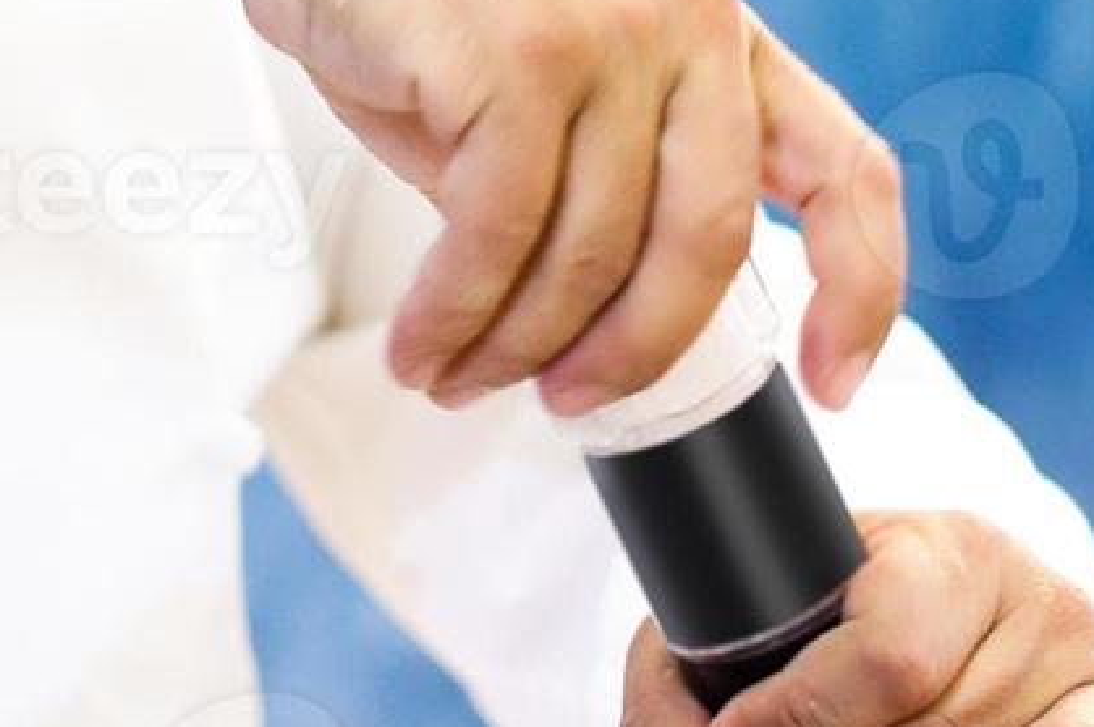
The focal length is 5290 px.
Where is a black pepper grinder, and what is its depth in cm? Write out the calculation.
Pixel: (726, 503)
Edges: (741, 273), (747, 686)
Span in pixels = √((747 - 741)² + (686 - 273)²) = 413 px
Actual span ≈ 10.0 cm
Depth = focal length · actual span / span in pixels = 5290 · 10.0 / 413 = 128.1 cm
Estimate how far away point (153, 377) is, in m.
1.66
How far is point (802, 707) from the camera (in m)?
1.35
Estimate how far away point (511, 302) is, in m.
1.16
